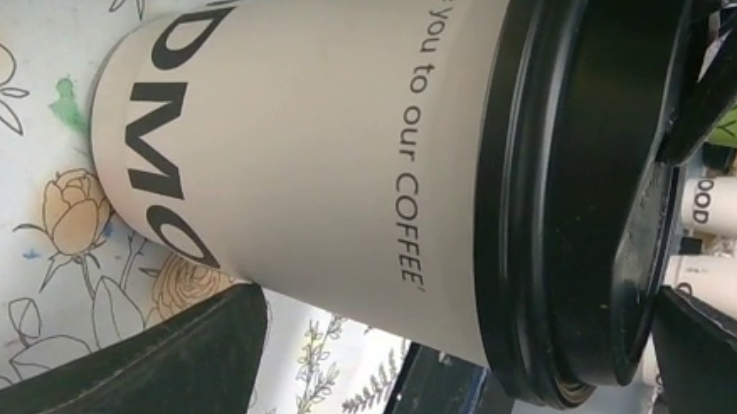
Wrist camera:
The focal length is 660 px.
Input: from the fingertips, is the takeout coffee at 414,152 under 1 inch away
Reply YES or NO.
Output: NO
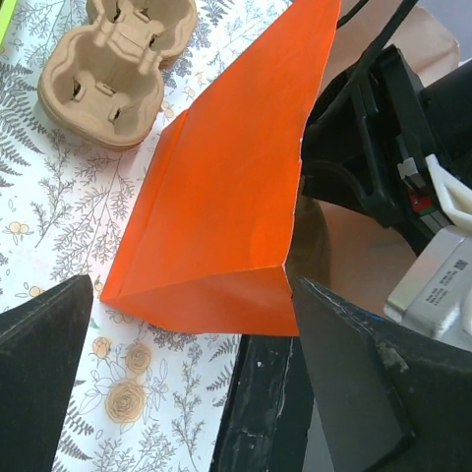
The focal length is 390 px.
Input: from the fingertips, is the brown pulp tray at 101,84 under 8 inches away
Reply YES or NO.
Output: NO
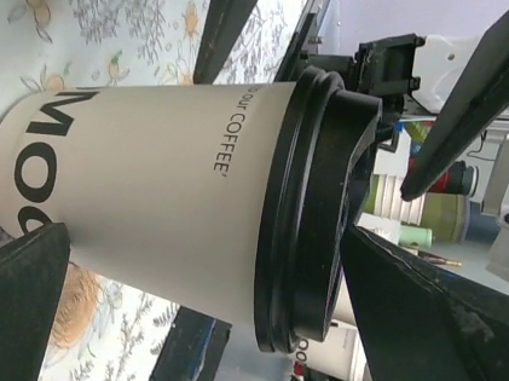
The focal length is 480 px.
Input: from the fingertips, is the cup at 201,196 under 0.58 inches away
Reply YES or NO.
Output: NO
